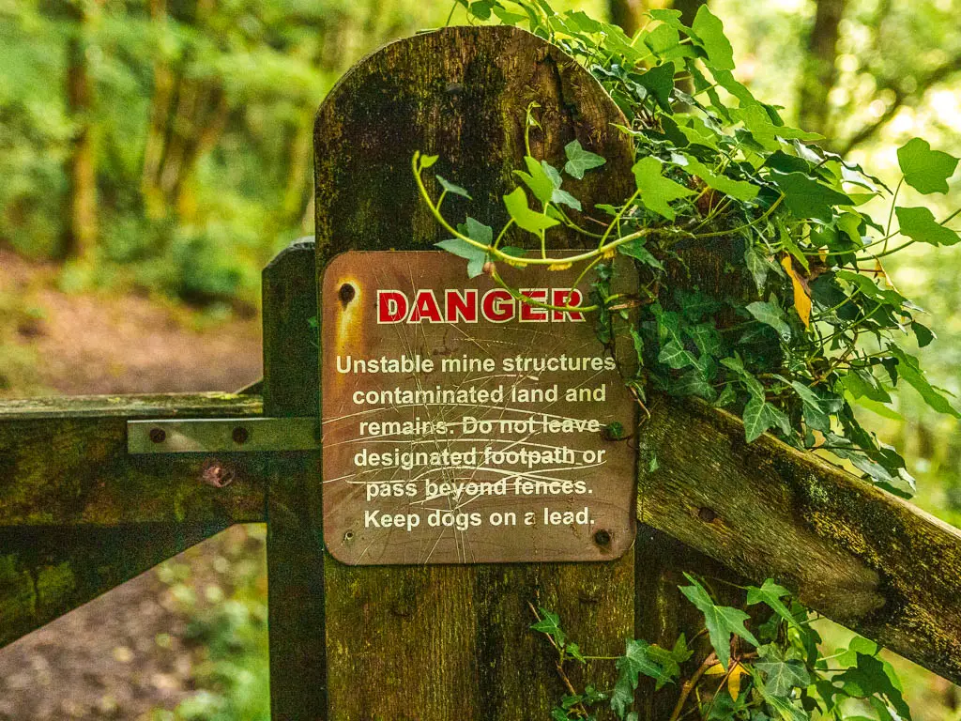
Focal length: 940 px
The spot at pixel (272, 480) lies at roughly 0.643m from the camera.
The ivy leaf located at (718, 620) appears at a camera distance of 0.566m.
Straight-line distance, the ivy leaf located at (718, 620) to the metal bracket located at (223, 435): 0.332m.
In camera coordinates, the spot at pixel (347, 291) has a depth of 0.602m.
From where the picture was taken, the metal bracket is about 0.615m away.
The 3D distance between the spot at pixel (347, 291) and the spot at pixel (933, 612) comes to 0.413m.
